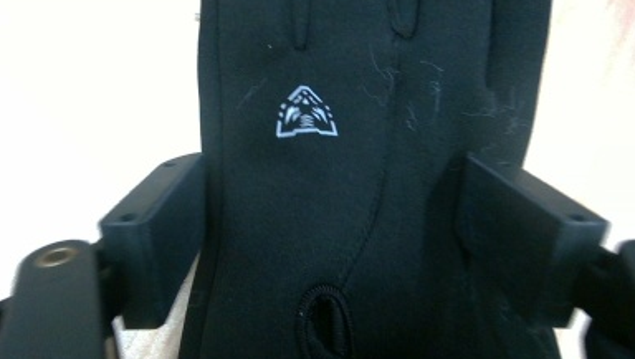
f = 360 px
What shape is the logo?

Roughly triangular

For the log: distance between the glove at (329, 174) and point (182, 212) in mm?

Best guess: 40 millimetres.

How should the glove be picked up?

Pinch a fold of its soft fabric firmly enough that it doesn't slip out.

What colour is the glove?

The glove is black.

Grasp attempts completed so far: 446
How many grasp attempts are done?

So far, 446 grasp attempts have been completed.

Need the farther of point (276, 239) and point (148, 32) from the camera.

It would be point (148, 32).

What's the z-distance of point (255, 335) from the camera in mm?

Approximately 98 millimetres.

